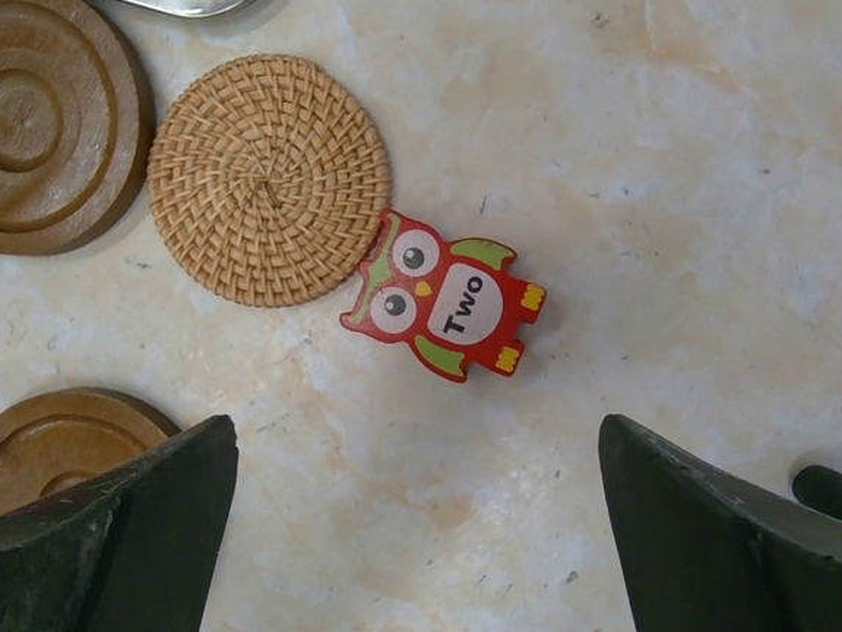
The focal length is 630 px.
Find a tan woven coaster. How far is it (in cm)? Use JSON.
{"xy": [268, 179], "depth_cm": 25.2}
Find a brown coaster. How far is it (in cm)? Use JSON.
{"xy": [18, 106], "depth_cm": 25.5}
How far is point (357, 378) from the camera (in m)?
0.26
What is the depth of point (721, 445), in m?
0.26
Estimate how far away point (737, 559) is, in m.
0.08
